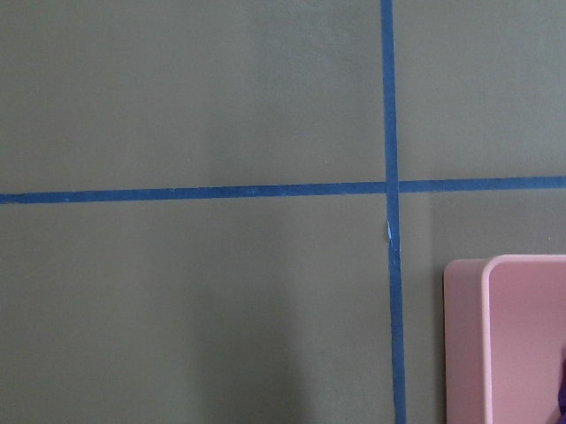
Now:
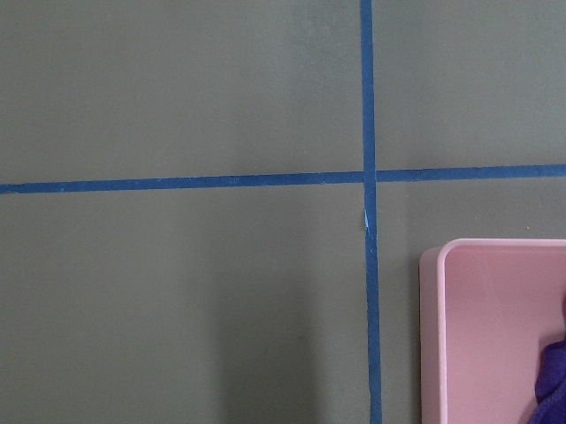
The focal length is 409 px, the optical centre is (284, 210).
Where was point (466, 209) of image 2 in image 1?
[489, 220]
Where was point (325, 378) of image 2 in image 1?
[349, 393]
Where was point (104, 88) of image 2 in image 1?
[112, 93]
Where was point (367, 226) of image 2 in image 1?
[390, 238]
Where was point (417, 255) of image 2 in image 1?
[441, 268]
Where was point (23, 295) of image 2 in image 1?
[24, 313]
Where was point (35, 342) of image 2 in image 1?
[38, 362]
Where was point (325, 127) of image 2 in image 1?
[346, 136]
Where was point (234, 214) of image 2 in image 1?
[253, 225]
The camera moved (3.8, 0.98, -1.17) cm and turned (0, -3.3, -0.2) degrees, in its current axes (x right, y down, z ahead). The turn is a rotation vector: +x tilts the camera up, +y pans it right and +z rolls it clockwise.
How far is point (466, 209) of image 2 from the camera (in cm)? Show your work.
Match in image 1: (489, 220)
Lens distortion: small
Corrected for the turn = (489, 220) rotated by (0, 3.3, 0.2) degrees = (519, 221)
Disparity in x = 519 - 466 = 53 px
Pixels from centre = 519 - 284 = 235 px
Depth = (focal length * move right - pixels from centre * move ahead) / disparity = (409 * 3.8 - 235 * (-1.17)) / 53 = (1554.2 - (-274.95)) / 53 = 1829.15 / 53 = 34.5 cm
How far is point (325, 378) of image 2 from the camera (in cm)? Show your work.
Match in image 1: (349, 393)
Lens distortion: small
Corrected for the turn = (349, 393) rotated by (0, 3.3, 0.2) degrees = (373, 395)
Disparity in x = 373 - 325 = 48 px
Pixels from centre = 373 - 284 = 89 px
Depth = (focal length * move right - pixels from centre * move ahead) / disparity = (409 * 3.8 - 89 * (-1.17)) / 48 = (1554.2 - (-104.13)) / 48 = 1658.33 / 48 = 34.5 cm
